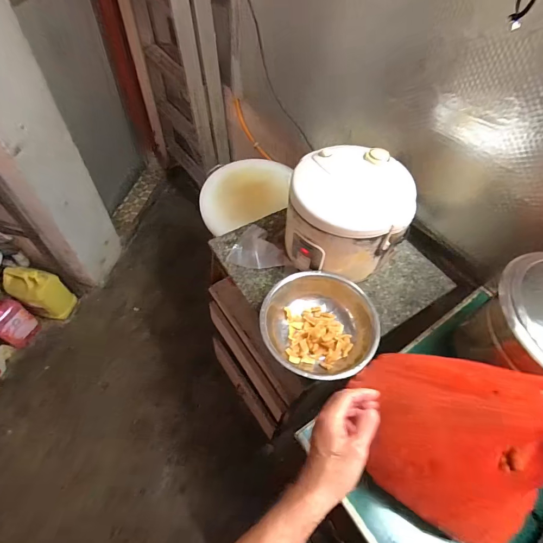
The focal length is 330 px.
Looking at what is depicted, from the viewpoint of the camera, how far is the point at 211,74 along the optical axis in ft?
4.480

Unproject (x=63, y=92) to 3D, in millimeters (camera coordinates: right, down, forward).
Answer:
(-909, -781, 1427)

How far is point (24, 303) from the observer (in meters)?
1.383

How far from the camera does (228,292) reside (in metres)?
1.048

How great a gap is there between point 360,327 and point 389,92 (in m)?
0.654

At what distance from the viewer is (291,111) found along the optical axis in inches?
40.50

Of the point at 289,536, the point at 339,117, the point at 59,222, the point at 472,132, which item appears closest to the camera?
the point at 289,536

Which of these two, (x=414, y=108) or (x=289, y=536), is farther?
(x=414, y=108)

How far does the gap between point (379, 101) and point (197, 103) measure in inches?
32.75

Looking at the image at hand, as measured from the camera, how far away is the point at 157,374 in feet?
5.110

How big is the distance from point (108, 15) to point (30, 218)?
1.038m

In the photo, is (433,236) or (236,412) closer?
(433,236)

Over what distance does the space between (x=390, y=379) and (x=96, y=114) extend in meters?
1.814

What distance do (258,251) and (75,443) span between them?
3.727ft

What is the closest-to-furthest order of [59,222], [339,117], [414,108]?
1. [414,108]
2. [339,117]
3. [59,222]

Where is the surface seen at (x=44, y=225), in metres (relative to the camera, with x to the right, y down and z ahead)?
(-0.892, -0.183, 1.286)

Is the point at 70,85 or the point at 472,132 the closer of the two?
the point at 472,132

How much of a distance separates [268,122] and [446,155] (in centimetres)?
66.4

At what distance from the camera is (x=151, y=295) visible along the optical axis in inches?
65.70

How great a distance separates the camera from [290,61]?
95.7 centimetres

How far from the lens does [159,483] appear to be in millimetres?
1227

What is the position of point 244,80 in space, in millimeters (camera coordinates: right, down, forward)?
(-108, -754, 1287)

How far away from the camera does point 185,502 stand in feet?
3.994
